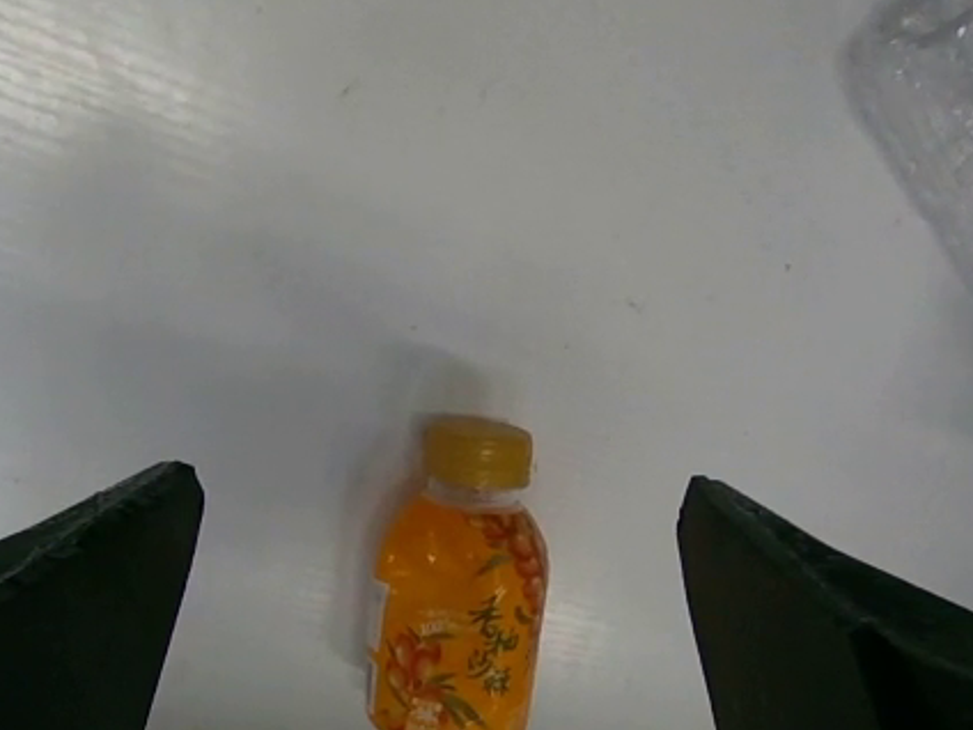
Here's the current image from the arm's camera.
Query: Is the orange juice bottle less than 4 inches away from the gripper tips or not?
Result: No.
